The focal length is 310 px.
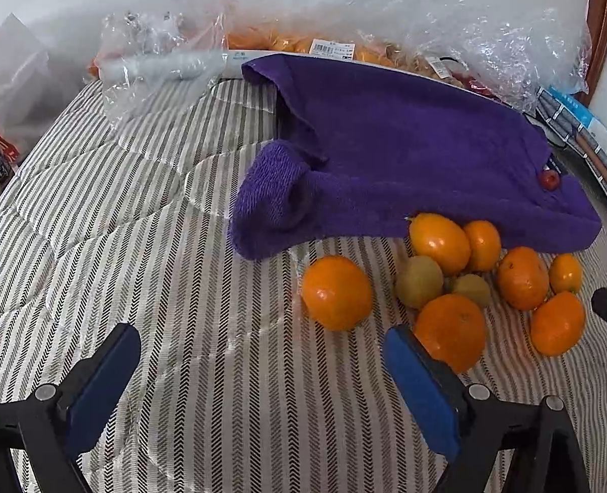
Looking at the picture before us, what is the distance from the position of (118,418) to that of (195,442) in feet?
0.121

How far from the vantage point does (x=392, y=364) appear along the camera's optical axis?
0.105 meters

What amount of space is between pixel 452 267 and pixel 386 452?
104 millimetres

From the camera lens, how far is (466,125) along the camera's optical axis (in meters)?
0.303

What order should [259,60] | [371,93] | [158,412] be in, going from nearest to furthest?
1. [158,412]
2. [259,60]
3. [371,93]

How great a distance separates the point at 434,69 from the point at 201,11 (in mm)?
305

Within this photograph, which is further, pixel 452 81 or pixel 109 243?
pixel 452 81

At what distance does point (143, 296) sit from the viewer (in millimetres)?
144

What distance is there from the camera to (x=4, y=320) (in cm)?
11.3

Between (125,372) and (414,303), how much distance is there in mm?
136

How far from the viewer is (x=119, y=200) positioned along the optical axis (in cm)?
18.1

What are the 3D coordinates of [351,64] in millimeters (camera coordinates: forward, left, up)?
(291, -58, 195)

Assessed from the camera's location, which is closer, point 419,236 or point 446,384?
point 446,384

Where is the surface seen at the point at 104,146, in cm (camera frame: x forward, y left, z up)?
(21.7, 16.9, 8.7)

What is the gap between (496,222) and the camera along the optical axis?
18.3cm

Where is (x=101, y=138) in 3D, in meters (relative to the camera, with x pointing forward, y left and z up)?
(0.222, 0.179, 0.098)

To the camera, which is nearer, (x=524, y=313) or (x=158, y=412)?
(x=158, y=412)

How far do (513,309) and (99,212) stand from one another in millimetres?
283

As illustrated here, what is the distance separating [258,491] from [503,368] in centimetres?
14.6

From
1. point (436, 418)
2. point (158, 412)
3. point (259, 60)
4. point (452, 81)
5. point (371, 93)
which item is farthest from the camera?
point (452, 81)

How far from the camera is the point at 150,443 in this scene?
100mm

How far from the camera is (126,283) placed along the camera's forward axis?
5.71 inches

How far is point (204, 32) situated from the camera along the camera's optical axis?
227mm
